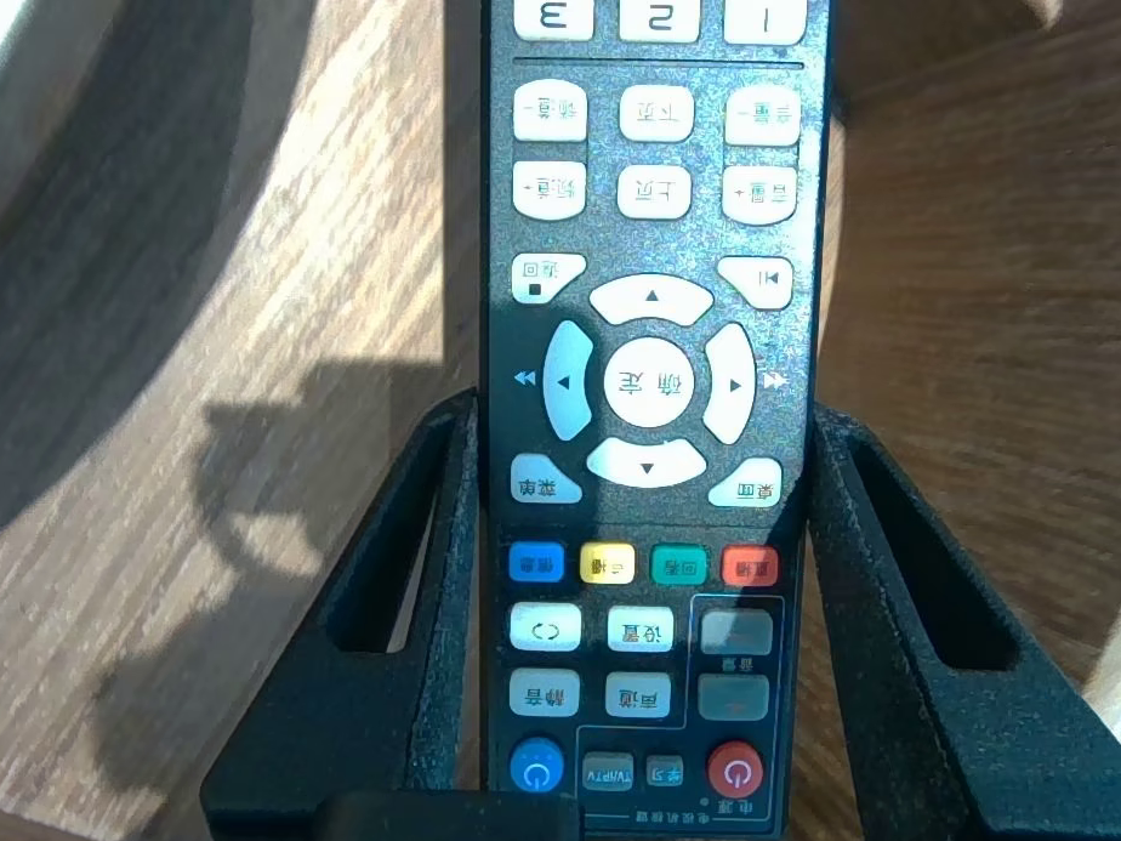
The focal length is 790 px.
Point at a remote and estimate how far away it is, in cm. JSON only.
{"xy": [652, 363], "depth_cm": 10.6}
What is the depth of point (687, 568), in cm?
10.9
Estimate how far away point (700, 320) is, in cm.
10.5
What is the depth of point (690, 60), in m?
0.100
